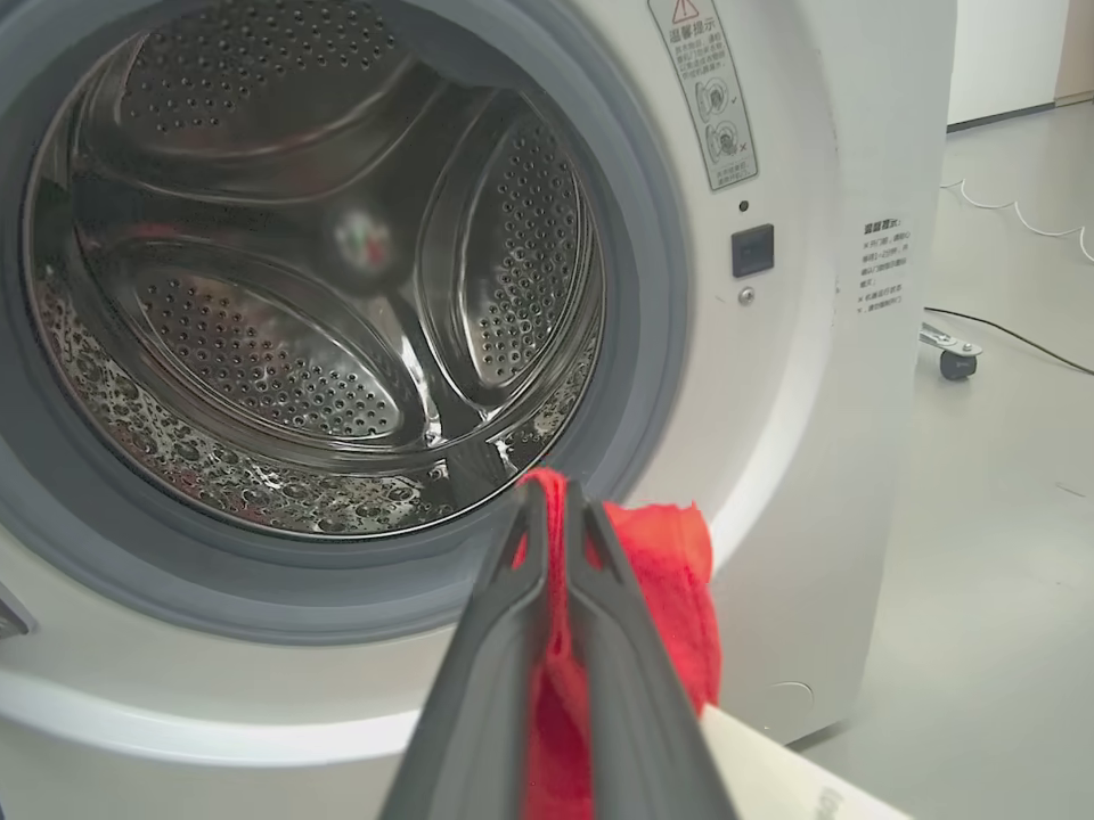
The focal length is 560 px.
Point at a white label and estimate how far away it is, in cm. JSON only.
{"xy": [690, 30], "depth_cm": 21.6}
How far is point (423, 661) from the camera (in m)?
0.33
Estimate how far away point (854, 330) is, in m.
0.29
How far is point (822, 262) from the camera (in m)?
0.26
